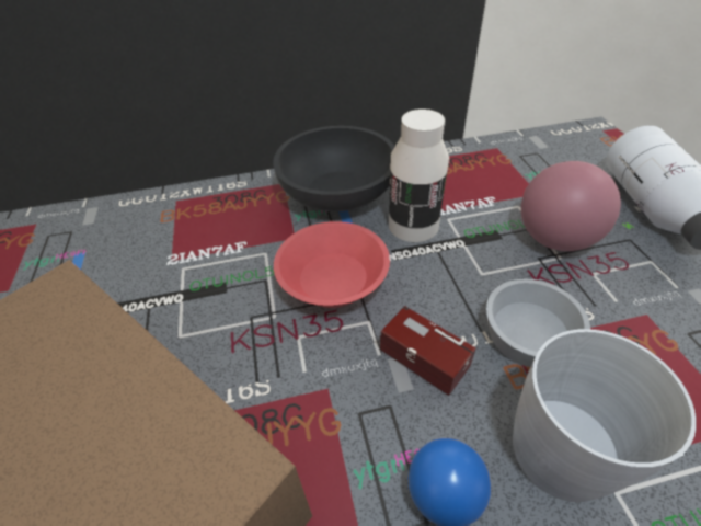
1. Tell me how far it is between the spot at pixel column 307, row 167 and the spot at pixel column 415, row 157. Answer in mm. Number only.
145
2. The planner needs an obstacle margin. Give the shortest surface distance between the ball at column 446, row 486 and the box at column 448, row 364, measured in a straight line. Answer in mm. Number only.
36
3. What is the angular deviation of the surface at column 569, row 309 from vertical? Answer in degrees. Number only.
15
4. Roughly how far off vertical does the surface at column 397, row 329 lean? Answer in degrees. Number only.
90
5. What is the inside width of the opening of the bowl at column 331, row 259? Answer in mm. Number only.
77
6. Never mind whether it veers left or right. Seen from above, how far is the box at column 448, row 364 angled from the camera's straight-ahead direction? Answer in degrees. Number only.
48
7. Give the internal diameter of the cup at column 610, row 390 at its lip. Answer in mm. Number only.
63
